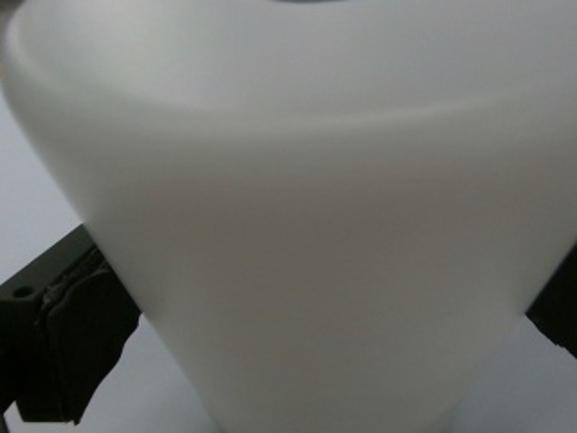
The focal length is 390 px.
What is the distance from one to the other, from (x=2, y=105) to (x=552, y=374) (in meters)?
0.360

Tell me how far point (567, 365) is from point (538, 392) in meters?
0.016

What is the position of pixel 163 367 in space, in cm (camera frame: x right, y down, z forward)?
(-4.5, 5.5, 14.2)

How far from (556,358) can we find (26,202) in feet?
0.824

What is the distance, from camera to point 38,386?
0.063 metres

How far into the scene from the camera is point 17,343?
0.206ft

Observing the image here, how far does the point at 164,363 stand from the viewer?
0.468 ft

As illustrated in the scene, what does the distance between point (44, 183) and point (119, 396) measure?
140 millimetres

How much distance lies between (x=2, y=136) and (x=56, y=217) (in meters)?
0.105

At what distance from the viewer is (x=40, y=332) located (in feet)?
0.206

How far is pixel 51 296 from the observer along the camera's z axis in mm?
65

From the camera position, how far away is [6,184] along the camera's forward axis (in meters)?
0.221

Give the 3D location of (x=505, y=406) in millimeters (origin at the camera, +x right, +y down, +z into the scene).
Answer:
(70, 61, 124)

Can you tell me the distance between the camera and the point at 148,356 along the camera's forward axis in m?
0.145

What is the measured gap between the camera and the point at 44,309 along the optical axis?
6.3cm

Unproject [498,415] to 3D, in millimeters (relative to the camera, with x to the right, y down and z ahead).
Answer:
(66, 63, 122)

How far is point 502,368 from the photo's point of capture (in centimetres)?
13.3
